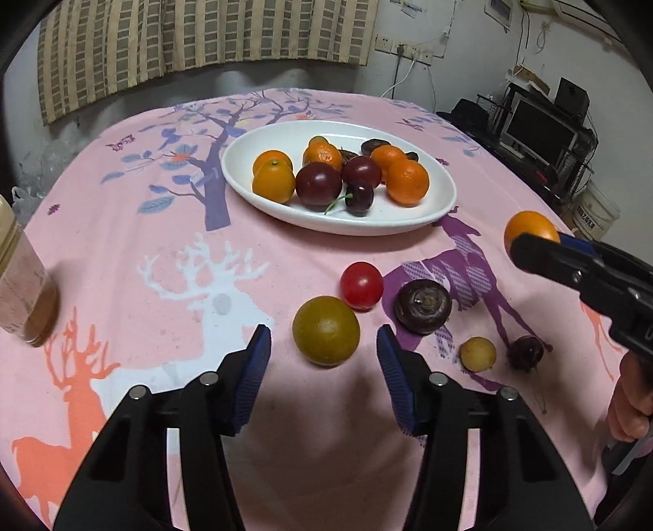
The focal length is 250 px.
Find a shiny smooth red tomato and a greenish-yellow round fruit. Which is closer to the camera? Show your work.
Shiny smooth red tomato: at (361, 281), depth: about 15.7 cm
Greenish-yellow round fruit: at (325, 325), depth: about 12.4 cm
Compare the depths: 12.4 < 15.7
Closer to the camera: greenish-yellow round fruit
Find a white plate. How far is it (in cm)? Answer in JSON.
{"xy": [289, 137], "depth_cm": 30.8}
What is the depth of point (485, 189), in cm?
31.7
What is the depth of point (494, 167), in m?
0.382
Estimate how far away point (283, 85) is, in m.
0.844
